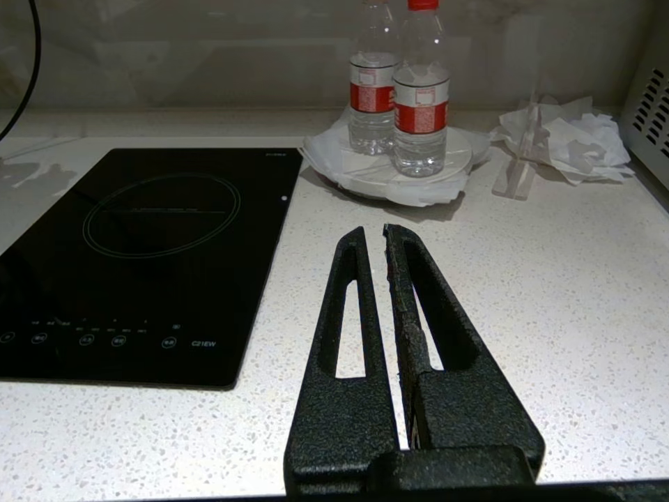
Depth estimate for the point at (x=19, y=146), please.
74.7cm

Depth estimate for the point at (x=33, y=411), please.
35.8cm

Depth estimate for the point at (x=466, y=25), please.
62.5cm

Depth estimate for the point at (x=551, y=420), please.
33.0cm

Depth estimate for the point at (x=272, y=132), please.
72.4cm

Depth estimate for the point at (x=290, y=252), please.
49.8cm

